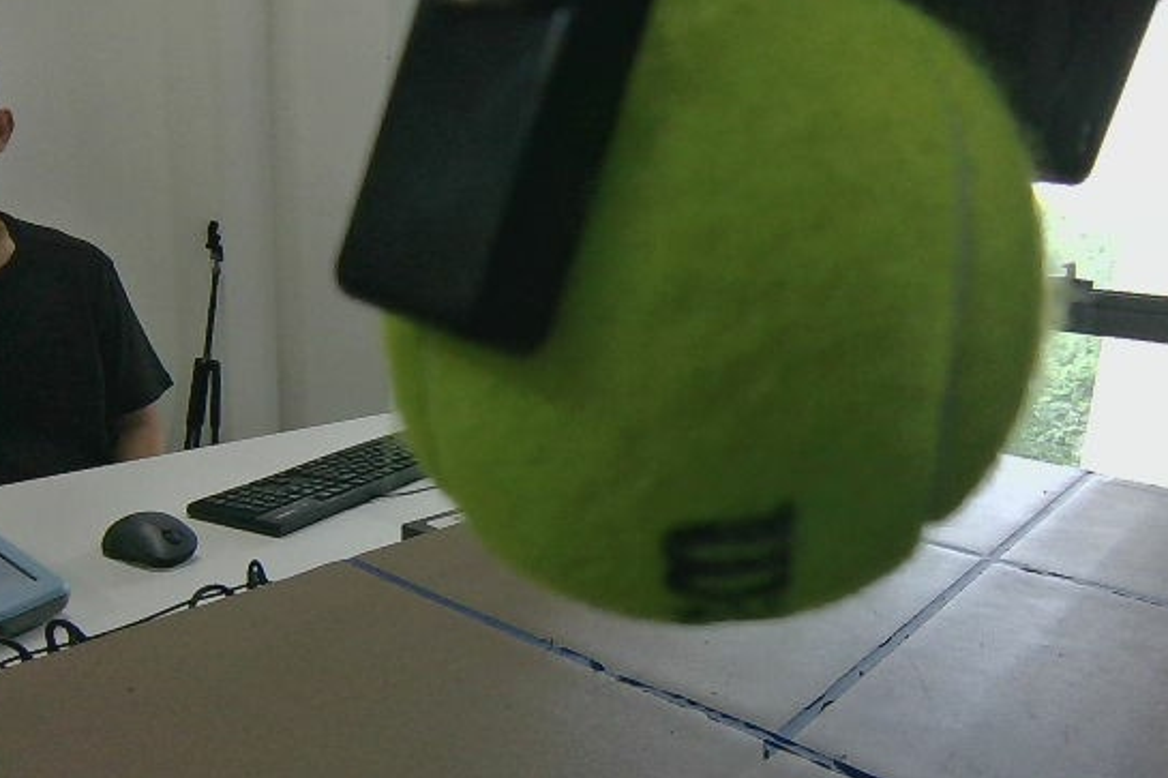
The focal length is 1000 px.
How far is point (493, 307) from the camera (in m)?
0.086
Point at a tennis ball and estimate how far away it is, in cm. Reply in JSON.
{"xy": [779, 373], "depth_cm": 9.1}
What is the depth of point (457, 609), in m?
0.737
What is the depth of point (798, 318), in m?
0.089
